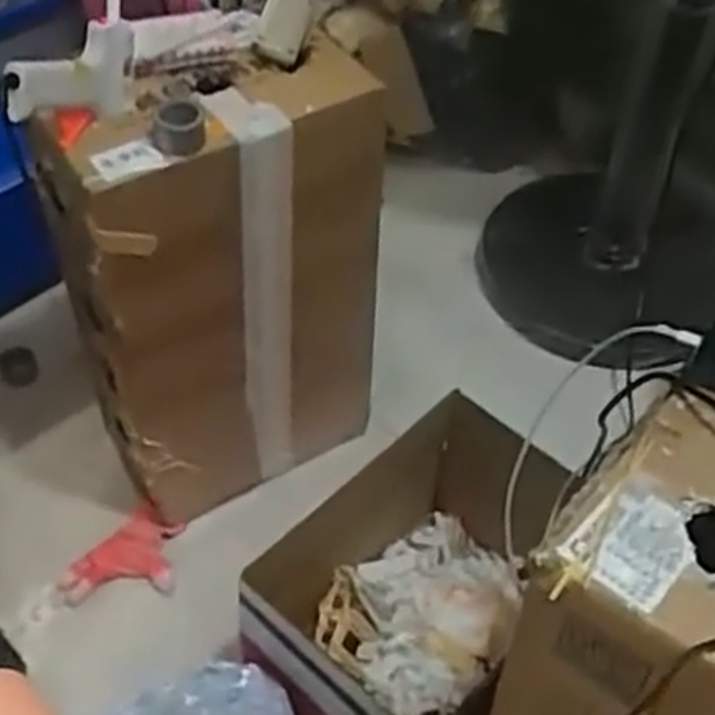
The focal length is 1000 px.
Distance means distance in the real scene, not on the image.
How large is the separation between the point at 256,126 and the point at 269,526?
0.564m

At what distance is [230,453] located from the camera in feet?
4.096

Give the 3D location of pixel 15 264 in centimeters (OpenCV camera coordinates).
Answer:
(-51.3, -13.9, 148.7)

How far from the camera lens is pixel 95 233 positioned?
943mm

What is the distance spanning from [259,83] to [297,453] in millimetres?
545

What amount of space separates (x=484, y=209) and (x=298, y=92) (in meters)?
0.934

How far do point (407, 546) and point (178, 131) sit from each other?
628 millimetres

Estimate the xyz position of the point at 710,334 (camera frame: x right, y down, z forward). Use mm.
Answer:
(289, -19, 834)

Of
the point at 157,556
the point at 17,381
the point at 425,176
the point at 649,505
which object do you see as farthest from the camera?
the point at 425,176

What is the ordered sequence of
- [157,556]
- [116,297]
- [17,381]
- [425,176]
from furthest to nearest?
[425,176] > [17,381] > [157,556] > [116,297]

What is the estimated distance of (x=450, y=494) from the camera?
1294mm

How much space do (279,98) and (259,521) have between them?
0.575m

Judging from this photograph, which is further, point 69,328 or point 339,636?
point 69,328

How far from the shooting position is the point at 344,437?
141.0 centimetres

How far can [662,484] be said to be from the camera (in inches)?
28.78

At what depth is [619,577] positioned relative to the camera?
0.674 meters

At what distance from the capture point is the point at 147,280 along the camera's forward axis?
107.5 centimetres

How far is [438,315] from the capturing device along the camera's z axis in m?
1.740

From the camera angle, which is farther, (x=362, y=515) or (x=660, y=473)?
(x=362, y=515)

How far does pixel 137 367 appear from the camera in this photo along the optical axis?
115.6 cm

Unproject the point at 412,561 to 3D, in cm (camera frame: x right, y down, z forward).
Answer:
(7.0, 25.9, 128.1)

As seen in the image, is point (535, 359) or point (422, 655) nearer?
point (422, 655)

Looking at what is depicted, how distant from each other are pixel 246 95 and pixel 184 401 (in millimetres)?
368
